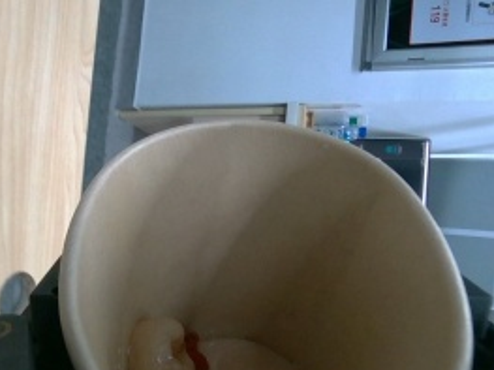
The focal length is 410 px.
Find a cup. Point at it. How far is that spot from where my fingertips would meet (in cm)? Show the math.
Where the fingertips would meet: pixel (233, 249), depth ≈ 11.2 cm
Cup: pixel (275, 233), depth ≈ 12.5 cm
Forward = object depth - fingertip depth = 12.5 - 11.2 = 1.3 cm
Right of the fingertips ≈ 1.4 cm
Down from the fingertips ≈ -0.4 cm
Total distance = sqrt(forward^2 + right^2 + down^2) = sqrt(1.3^2 + 1.4^2 + (-0.4)^2) = 2.0 cm
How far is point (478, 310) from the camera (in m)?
0.07
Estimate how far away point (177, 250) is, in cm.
11.8
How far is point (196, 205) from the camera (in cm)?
11.1
